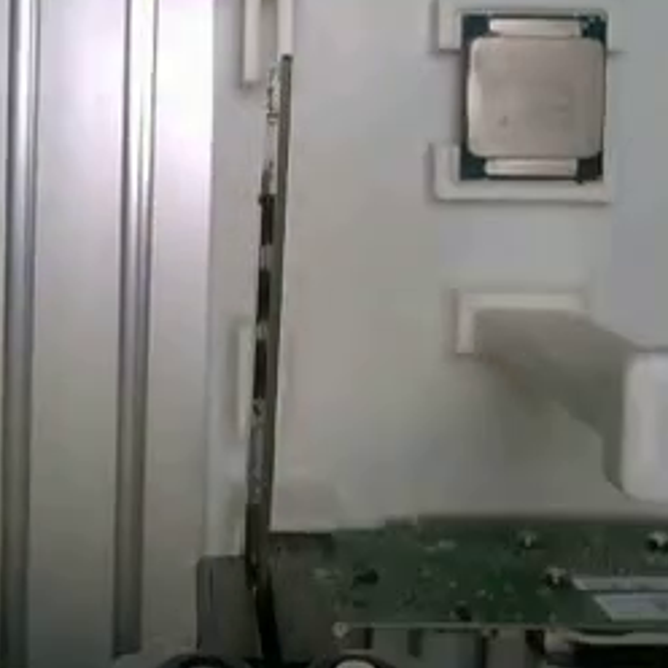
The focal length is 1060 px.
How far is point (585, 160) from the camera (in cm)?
33.1
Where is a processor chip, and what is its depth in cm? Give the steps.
Position in the image: (531, 65)
Opposite edges: (532, 178), (535, 13)
Size in pixels = √((535 − 532)² + (178 − 13)²) = 165 px
True size ≈ 5.1 cm
Depth = focal length × true size / size in pixels = 1060 × 5.1 / 165 = 32.8 cm
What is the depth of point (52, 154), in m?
0.359
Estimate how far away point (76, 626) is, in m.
0.361
